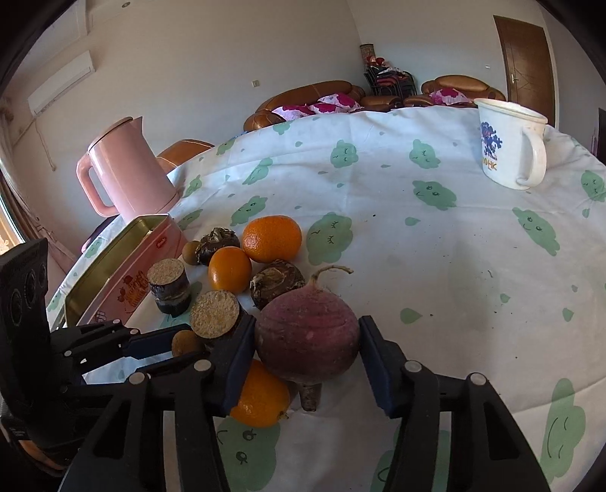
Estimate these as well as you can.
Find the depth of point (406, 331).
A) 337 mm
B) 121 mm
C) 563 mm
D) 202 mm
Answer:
B
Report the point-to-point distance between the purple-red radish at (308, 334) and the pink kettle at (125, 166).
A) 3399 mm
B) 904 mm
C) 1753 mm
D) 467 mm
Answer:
D
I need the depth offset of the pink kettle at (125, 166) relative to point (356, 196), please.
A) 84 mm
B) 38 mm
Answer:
A
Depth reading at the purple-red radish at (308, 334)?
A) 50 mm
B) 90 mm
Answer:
B
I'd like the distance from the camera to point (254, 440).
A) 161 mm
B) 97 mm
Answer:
B
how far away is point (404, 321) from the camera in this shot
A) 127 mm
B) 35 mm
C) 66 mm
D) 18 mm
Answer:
A
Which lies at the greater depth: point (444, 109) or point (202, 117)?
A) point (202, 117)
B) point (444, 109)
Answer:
A
